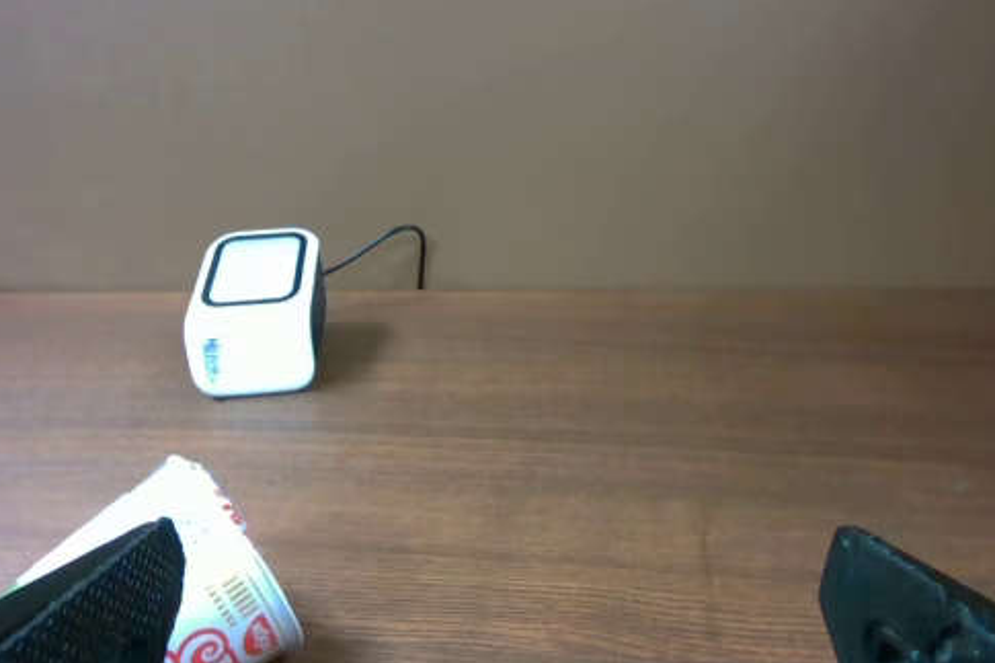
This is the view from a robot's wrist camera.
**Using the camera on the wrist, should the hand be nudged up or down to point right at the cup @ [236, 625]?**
Down

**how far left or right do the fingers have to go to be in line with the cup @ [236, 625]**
9.7 centimeters left

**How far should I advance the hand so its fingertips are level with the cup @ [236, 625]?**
9.9 centimeters

